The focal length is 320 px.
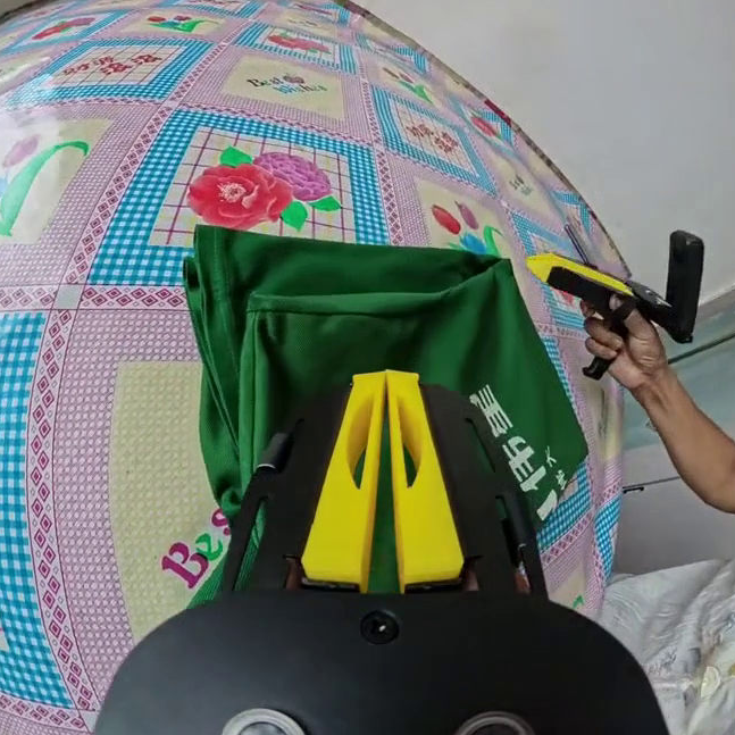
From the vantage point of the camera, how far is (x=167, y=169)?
0.670ft

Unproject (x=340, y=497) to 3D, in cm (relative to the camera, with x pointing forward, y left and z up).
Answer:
(7.7, 0.7, -3.3)

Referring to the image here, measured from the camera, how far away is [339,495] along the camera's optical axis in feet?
0.254

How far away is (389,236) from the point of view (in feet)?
0.988

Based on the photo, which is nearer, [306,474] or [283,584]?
[283,584]

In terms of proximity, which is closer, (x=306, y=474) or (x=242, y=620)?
(x=242, y=620)

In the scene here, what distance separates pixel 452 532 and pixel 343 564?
26 millimetres

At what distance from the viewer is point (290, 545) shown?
0.065 m

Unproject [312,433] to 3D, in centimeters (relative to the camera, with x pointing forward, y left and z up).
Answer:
(9.7, 1.7, -2.0)

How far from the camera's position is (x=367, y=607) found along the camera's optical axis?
47 mm

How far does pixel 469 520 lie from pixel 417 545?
14 millimetres

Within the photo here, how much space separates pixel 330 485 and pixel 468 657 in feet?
0.172

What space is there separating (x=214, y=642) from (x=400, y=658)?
33mm

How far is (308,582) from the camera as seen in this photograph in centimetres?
6.1

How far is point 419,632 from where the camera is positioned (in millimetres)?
43

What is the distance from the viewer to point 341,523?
7.1 centimetres

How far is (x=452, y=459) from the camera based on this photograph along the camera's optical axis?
0.086m

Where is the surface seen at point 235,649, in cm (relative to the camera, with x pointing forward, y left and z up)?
(4.0, 2.4, -4.8)

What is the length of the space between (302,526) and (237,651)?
33 millimetres
